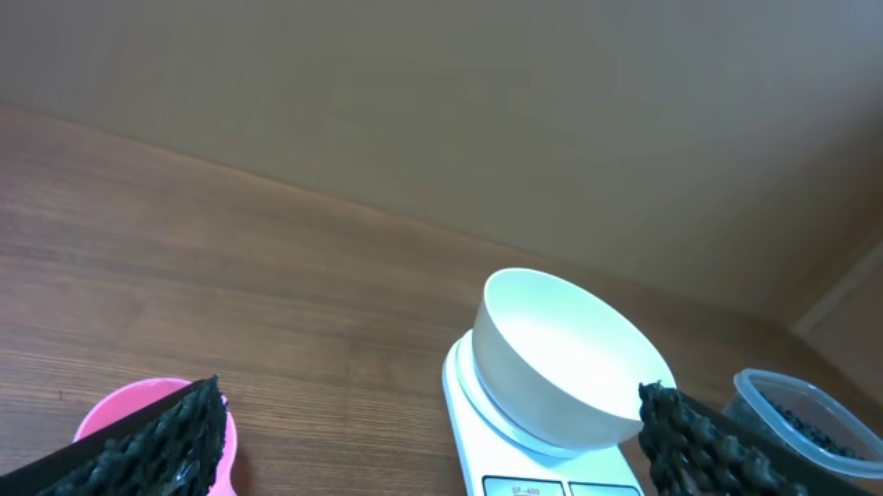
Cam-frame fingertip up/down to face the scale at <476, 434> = Down
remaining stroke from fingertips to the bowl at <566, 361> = 26.1 cm
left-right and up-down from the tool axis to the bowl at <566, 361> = Right 11.7 cm; down 20.8 cm
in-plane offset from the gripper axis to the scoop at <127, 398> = Left 16.7 cm; down 10.3 cm
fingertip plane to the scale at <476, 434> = 16.6 cm
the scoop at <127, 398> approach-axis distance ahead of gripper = 10.5 cm
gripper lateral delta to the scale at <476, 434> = Right 2.6 cm
